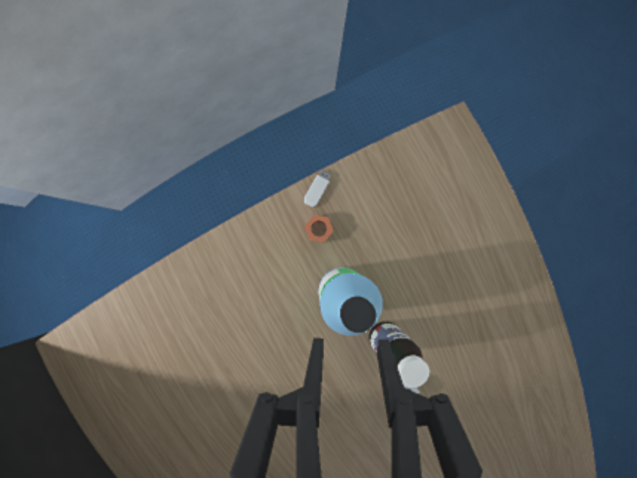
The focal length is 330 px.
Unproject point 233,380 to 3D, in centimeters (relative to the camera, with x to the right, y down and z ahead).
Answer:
(-12.1, 20.0, 42.4)

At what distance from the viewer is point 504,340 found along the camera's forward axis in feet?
1.416

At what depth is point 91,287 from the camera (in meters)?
1.025

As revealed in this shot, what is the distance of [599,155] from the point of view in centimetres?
107.2

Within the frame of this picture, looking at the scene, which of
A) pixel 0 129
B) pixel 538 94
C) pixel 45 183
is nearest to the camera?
pixel 0 129

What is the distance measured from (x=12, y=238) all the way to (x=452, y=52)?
203.9cm

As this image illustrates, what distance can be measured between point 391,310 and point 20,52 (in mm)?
661

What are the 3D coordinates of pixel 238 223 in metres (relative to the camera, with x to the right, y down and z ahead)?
(-0.107, -0.021, 0.429)

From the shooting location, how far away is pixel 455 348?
0.430 metres

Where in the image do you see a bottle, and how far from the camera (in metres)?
(354,308), 0.269 metres

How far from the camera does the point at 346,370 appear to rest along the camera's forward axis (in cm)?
42.7

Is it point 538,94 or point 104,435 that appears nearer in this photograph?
point 104,435

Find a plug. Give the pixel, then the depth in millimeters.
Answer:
(317, 189), 423 millimeters

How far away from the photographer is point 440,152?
1.430 feet

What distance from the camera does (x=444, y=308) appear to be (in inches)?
16.97

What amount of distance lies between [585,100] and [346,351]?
159.7cm

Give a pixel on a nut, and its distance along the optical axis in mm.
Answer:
[322, 220], 414 mm

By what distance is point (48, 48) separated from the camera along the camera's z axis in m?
0.308

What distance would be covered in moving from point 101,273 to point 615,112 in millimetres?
2433
